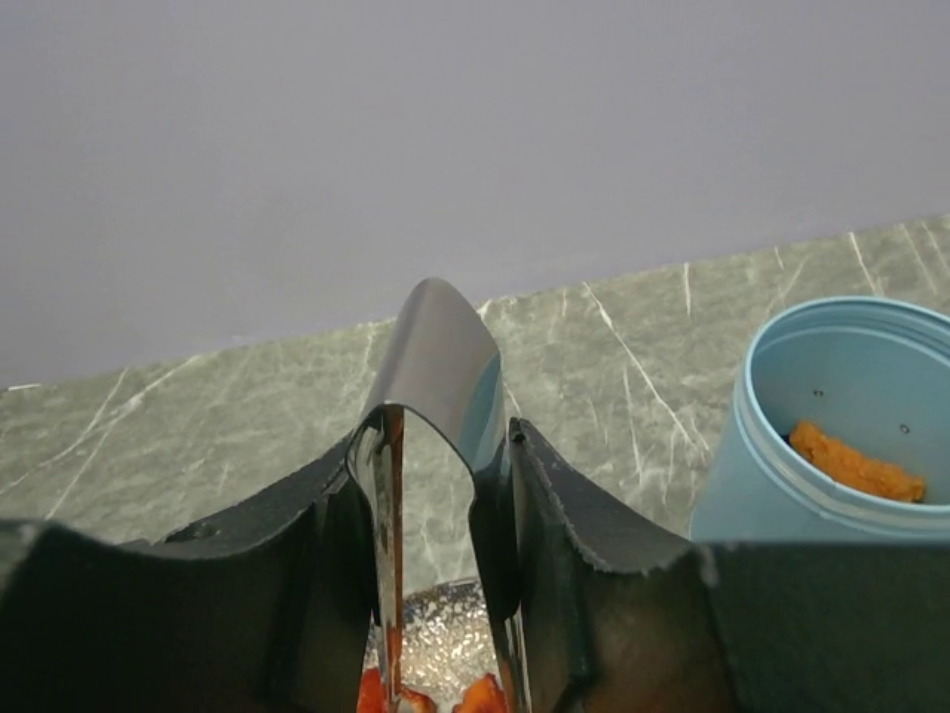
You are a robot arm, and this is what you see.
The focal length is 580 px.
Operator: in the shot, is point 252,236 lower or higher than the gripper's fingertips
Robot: higher
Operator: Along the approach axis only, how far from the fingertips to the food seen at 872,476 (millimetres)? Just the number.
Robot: 61
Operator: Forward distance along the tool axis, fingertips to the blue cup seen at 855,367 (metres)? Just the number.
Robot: 0.100
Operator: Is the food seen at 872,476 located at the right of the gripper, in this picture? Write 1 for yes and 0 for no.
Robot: 1
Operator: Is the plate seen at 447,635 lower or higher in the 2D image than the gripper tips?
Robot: lower
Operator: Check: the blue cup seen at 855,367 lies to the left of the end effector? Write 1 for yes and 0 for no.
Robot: 0
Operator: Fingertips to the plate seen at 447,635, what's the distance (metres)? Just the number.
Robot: 0.221
